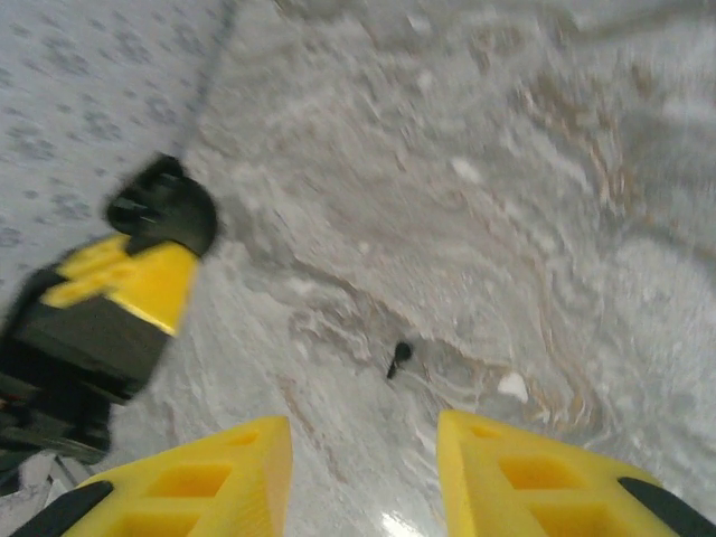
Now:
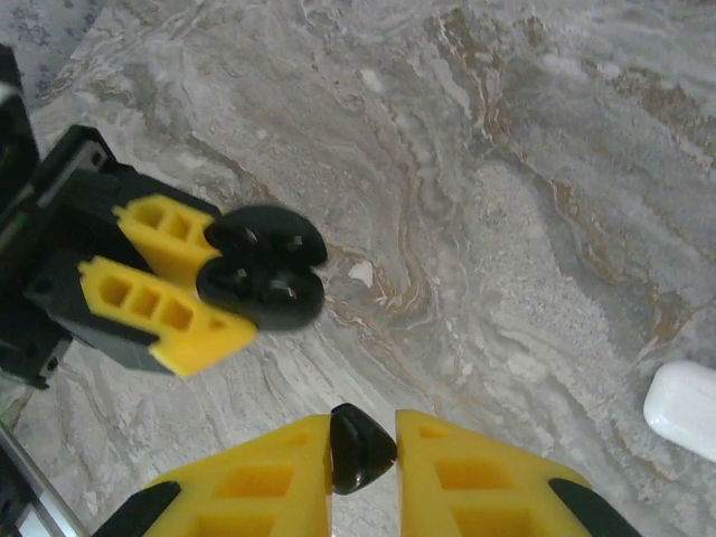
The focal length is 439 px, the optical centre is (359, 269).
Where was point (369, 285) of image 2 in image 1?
[525, 400]
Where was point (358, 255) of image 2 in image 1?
[503, 367]
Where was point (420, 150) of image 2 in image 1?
[542, 238]
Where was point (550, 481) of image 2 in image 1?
on the gripper
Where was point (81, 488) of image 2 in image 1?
out of view
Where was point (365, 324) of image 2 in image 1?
hidden
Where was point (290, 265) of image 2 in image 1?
moved
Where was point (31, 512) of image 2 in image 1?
out of view
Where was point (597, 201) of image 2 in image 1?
out of view
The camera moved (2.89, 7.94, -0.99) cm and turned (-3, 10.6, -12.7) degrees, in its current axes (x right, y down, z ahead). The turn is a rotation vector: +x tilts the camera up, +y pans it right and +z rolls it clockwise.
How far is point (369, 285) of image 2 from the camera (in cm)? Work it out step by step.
In image 1: (525, 400)
Lens distortion: small
Corrected for the turn = (525, 400) rotated by (3, -10.6, 12.7) degrees = (408, 393)
Parallax in y = 393 - 285 = 108 px
Pixels from centre = 393 - 269 = 124 px
Depth = (focal length * move down - pixels from centre * move ahead) / parallax = (439 * 7.94 - 124 * (-0.99)) / 108 = (3485.66 - (-122.76)) / 108 = 3608.42 / 108 = 33.4 cm
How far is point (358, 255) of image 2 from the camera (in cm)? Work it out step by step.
In image 1: (503, 367)
Lens distortion: small
Corrected for the turn = (503, 367) rotated by (3, -10.6, 12.7) degrees = (396, 359)
Parallax in y = 359 - 255 = 104 px
Pixels from centre = 359 - 269 = 90 px
Depth = (focal length * move down - pixels from centre * move ahead) / parallax = (439 * 7.94 - 90 * (-0.99)) / 104 = (3485.66 - (-89.1)) / 104 = 3574.76 / 104 = 34.4 cm
